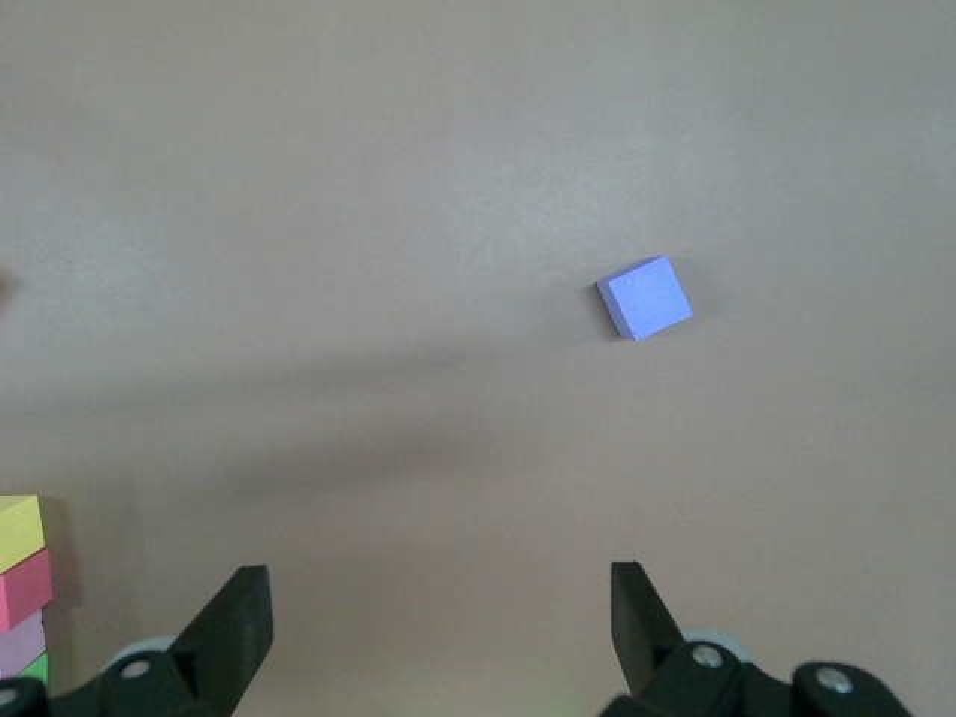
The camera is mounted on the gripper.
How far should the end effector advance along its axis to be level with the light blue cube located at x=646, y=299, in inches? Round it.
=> 15 inches
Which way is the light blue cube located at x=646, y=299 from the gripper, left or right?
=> right
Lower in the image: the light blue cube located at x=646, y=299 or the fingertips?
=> the fingertips
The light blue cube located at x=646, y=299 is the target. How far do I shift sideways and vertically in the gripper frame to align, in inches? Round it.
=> right by 7 inches and up by 3 inches
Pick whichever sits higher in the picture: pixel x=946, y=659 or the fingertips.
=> the fingertips
